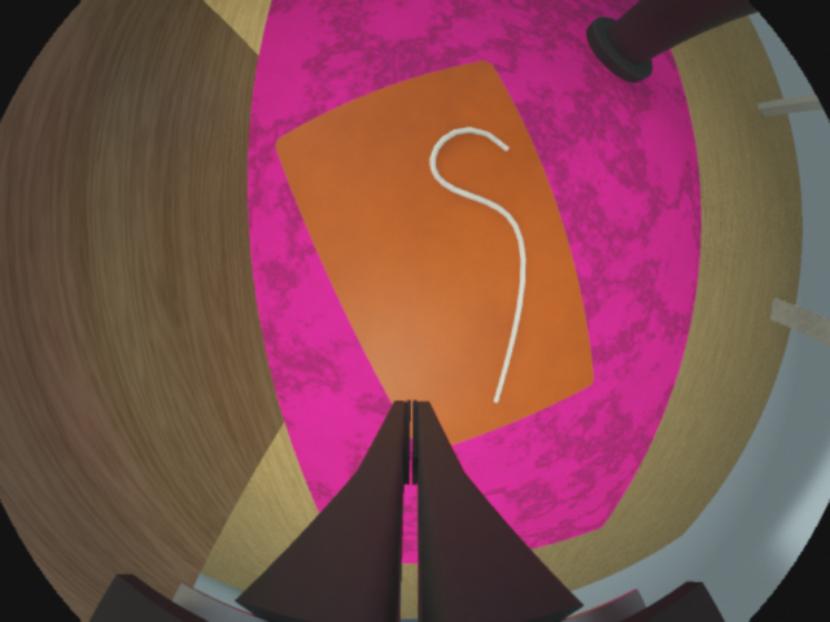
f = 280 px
### Estimate the left/right move needed to align the gripper with the point at (292,425). Use cm. Say it as you would aloud.
Fourteen centimetres to the left.

### Would moving the gripper 30 centimetres in its pointing direction leave it still before the point at (624,376)?
No.

### Left of the end effector or right of it, where's the point at (324,328)?
Left.

